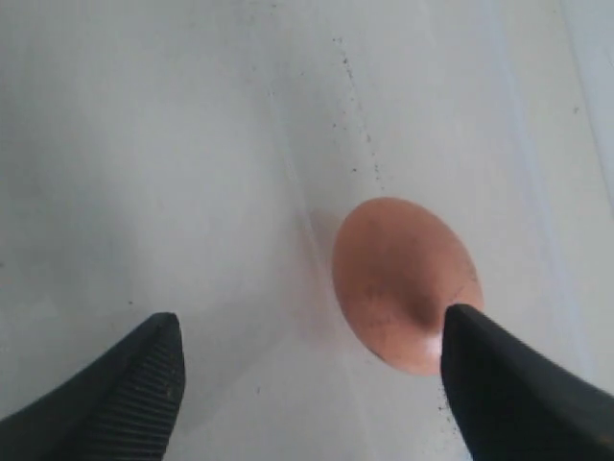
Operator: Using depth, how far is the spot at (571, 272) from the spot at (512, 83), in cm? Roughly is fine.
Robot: 11 cm
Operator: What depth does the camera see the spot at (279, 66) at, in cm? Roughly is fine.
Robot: 17 cm
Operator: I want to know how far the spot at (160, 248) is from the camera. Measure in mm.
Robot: 145 mm
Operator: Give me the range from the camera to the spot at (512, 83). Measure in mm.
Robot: 253 mm
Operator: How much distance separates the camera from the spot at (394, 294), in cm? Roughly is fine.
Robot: 13 cm
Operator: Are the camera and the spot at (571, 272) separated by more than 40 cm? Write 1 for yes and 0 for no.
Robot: 0
